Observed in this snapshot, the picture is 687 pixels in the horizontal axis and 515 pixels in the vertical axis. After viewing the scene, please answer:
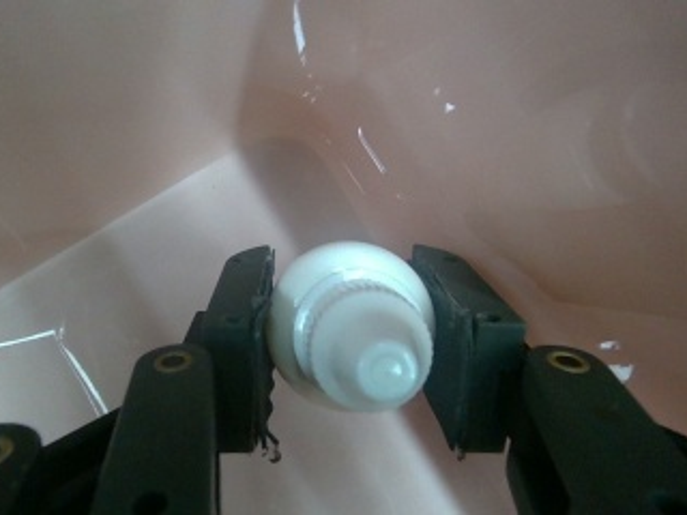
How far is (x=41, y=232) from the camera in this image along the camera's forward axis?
0.138m

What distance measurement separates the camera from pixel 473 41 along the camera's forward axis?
0.166m

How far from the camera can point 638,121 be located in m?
0.173

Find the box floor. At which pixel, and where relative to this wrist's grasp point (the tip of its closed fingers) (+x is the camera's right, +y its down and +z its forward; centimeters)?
(114, 280), offset (-7.0, 0.1, 2.7)

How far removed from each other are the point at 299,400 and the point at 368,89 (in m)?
0.105

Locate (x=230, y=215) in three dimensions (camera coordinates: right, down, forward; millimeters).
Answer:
(-36, -13, 146)

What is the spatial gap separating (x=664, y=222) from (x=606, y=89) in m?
0.050

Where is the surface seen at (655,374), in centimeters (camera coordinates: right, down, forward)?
(10.0, 3.8, 15.9)

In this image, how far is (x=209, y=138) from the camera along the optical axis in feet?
0.488

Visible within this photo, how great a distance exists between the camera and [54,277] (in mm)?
137

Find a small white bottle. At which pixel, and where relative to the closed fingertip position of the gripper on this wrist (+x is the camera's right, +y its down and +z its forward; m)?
(353, 307), offset (0.003, 0.002, -0.035)

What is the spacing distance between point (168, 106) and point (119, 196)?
34mm

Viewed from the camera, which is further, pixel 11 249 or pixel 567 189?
pixel 567 189

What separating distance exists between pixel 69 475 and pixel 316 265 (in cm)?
5.1

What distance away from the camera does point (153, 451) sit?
0.052m

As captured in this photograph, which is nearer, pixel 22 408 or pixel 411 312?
pixel 411 312

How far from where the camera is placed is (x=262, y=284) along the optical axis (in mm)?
91

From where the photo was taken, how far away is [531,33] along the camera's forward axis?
0.170 metres

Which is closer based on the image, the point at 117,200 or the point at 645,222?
the point at 117,200
